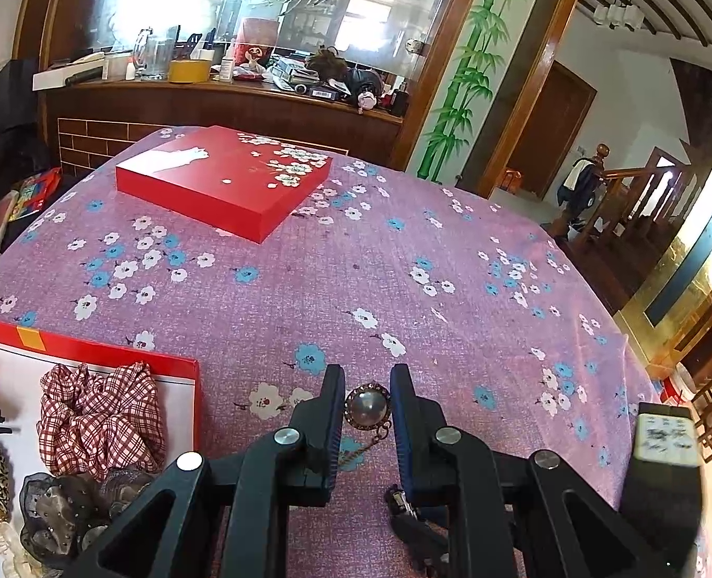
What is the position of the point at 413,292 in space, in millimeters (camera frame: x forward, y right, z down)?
(341, 62, 4)

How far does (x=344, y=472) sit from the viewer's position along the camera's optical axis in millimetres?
180

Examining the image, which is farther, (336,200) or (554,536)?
(336,200)

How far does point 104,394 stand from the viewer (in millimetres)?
128

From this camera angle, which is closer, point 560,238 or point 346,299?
point 346,299

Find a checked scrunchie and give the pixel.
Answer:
[99, 416]

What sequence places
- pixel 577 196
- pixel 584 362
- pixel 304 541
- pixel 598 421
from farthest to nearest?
pixel 577 196
pixel 584 362
pixel 598 421
pixel 304 541

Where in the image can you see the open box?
(72, 348)

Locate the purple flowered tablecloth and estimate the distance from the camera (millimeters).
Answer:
[423, 265], 387 millimeters

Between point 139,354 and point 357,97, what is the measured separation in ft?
2.151

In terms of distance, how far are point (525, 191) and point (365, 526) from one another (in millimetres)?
4947

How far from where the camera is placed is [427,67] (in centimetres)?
60.4

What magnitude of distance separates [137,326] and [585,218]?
348.1 centimetres

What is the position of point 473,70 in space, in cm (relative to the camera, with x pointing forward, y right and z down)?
(70.5, 32.2, -61.6)

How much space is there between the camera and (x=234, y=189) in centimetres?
33.2

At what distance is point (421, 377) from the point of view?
25.5 centimetres

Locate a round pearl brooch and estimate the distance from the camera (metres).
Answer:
[367,406], 0.118 metres

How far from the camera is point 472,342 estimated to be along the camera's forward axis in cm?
30.7

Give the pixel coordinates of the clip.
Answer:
(403, 504)

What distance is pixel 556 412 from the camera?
262 millimetres

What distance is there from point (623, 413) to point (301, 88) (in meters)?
0.849

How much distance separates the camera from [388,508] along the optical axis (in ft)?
0.548
